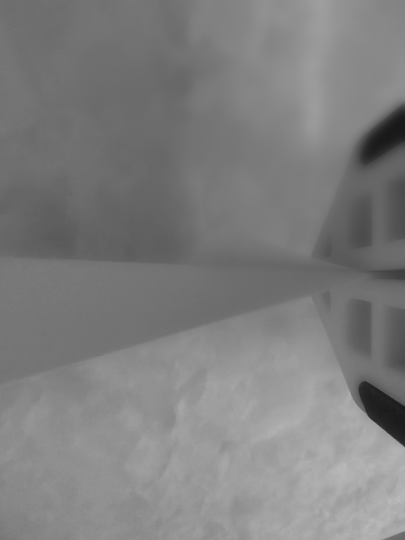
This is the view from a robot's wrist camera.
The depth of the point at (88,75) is 12 cm.
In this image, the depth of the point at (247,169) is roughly 15 cm.
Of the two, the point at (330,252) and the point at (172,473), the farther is the point at (172,473).
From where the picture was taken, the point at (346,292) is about 7 cm away.
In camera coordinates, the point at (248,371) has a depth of 20 cm.
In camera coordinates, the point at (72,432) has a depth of 19 cm.
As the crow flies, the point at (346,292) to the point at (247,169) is 9 cm.
